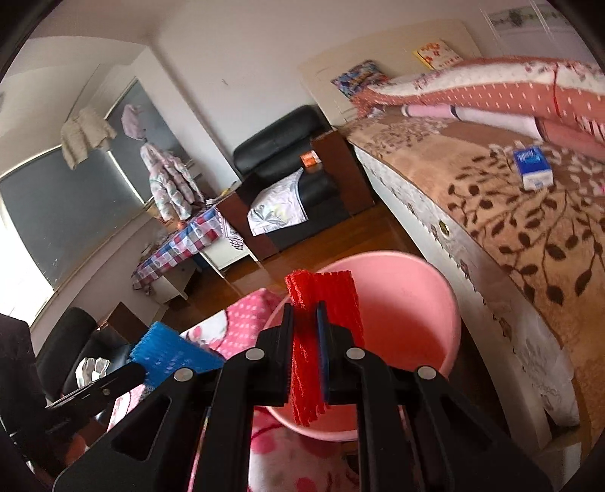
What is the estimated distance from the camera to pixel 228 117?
1.818 m

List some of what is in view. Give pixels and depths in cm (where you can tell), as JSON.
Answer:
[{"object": "red foam net", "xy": [325, 299]}, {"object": "pink bin", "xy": [408, 303], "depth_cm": 30.1}, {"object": "blue net", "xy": [170, 350]}]

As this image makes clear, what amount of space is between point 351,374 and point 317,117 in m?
1.990

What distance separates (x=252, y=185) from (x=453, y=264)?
1526mm

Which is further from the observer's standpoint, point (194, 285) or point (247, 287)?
point (194, 285)

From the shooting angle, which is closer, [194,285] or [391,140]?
[391,140]

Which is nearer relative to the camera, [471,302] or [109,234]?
[471,302]

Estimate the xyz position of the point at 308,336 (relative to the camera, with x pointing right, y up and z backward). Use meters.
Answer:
(0.002, -0.046, -0.119)

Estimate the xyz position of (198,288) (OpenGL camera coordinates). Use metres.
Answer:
(-1.048, -0.384, -2.118)

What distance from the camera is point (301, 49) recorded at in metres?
1.483

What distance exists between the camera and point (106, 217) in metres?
1.786

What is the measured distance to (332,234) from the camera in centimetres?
150.3

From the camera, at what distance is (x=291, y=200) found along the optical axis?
1427mm

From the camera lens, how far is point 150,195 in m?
2.273

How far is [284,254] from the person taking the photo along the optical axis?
1649 millimetres

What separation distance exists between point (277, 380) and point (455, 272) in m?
0.555

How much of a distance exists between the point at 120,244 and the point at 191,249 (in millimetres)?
1025

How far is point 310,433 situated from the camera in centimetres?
14.9
